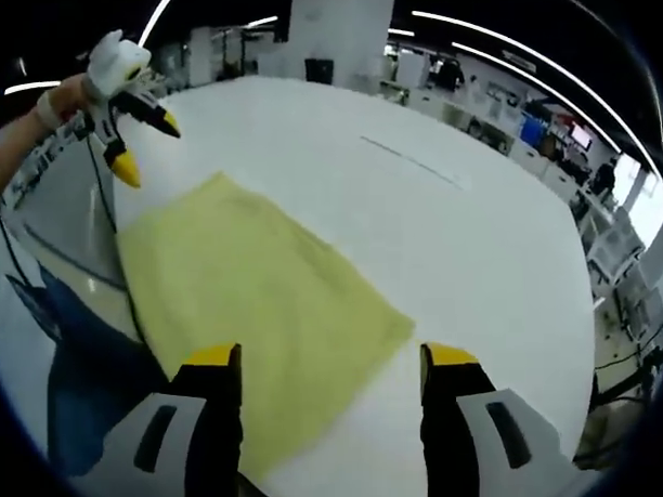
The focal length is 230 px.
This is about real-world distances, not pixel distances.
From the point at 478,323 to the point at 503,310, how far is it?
56 millimetres

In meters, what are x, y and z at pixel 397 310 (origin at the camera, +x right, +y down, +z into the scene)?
(0.067, 0.064, 0.224)

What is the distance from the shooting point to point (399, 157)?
1.581 feet

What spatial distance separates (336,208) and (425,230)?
134mm

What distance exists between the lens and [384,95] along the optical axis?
7.875 feet

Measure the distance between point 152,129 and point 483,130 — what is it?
4489 millimetres

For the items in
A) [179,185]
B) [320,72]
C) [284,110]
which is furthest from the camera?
[320,72]

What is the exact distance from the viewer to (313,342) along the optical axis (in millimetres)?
188

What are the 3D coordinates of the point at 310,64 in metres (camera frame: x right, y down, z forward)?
(-0.241, -2.135, 2.026)

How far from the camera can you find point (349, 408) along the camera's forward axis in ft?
0.50

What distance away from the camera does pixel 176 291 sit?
198 mm

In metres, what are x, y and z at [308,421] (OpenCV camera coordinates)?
(-0.018, 0.134, 0.140)

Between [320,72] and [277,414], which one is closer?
[277,414]

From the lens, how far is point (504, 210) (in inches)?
15.77

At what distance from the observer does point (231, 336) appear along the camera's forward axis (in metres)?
0.18

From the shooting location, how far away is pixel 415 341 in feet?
0.66

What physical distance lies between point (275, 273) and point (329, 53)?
3.08m

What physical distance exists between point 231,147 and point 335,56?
8.831 feet

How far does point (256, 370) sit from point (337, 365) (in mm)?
68

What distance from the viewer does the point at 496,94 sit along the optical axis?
3480 mm

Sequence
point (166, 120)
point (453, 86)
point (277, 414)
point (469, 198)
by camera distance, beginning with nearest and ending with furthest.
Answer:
point (277, 414) → point (166, 120) → point (469, 198) → point (453, 86)

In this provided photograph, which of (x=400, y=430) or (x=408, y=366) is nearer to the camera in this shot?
(x=400, y=430)
